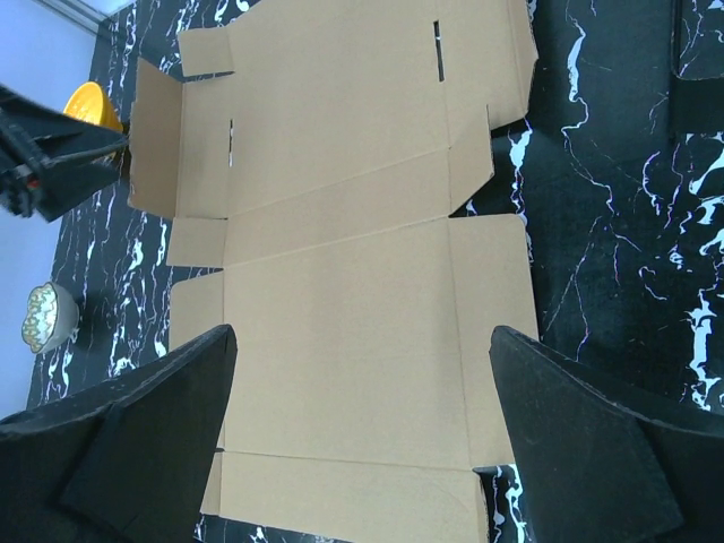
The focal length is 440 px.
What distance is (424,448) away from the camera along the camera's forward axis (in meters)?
0.32

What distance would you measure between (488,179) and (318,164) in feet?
0.58

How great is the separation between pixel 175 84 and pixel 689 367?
582mm

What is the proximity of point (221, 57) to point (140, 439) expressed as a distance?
0.55 meters

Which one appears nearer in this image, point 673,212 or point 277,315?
point 673,212

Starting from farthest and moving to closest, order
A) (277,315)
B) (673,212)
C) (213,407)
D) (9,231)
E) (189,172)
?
(9,231) > (189,172) > (277,315) > (673,212) > (213,407)

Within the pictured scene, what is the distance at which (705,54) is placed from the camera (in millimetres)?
267

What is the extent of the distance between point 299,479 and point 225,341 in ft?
0.93

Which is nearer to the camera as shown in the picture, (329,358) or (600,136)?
(600,136)

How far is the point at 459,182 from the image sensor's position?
338mm

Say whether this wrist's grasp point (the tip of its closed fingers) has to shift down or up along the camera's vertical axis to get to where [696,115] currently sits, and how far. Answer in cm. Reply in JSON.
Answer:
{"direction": "up", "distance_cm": 10.3}

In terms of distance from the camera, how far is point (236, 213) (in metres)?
0.48

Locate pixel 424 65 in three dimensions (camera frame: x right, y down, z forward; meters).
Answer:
(0.050, -0.181, 0.377)

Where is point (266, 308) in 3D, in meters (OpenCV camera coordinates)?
(-0.096, 0.031, 0.427)

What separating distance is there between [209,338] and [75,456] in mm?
62

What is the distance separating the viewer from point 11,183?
1.149ft

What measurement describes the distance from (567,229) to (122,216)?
56.5 centimetres

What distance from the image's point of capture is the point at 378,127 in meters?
0.39

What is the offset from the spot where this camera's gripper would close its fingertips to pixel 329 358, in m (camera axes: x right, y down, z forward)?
(-0.030, 0.050, 0.229)

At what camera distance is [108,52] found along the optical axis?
71.7 centimetres

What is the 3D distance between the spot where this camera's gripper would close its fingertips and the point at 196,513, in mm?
69

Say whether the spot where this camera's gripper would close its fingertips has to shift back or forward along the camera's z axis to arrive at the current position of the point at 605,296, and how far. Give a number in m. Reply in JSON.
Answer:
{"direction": "forward", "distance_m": 0.126}

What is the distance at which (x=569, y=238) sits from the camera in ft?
0.96

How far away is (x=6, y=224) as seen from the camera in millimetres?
667

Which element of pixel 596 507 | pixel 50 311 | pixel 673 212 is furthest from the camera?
pixel 50 311

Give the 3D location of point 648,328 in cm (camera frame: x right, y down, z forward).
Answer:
(16.7, 3.1, 26.0)
